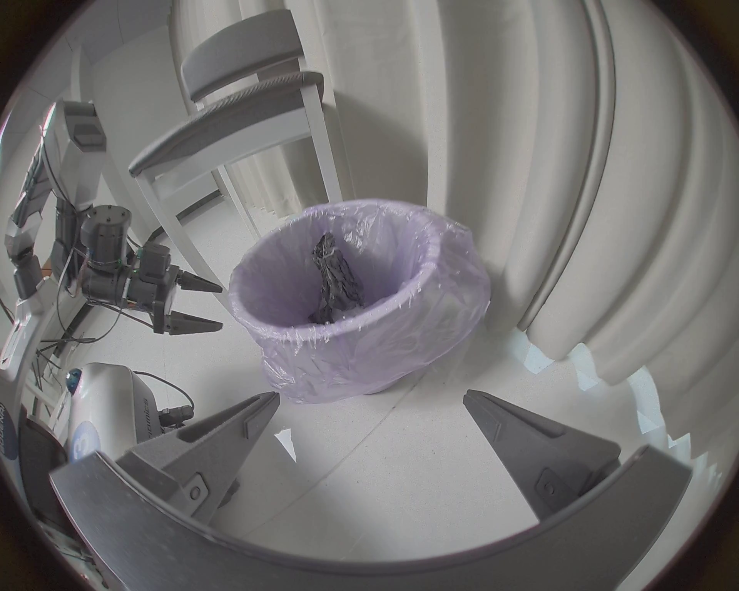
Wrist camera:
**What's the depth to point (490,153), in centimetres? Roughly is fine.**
21 centimetres or so.

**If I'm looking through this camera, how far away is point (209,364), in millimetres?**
The depth is 404 millimetres.

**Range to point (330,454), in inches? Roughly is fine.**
Maybe 10 inches.

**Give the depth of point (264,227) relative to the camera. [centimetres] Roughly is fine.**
It's about 89 centimetres away.

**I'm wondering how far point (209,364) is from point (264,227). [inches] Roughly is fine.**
It's about 28 inches.

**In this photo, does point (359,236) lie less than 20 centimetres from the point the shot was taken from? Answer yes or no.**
No

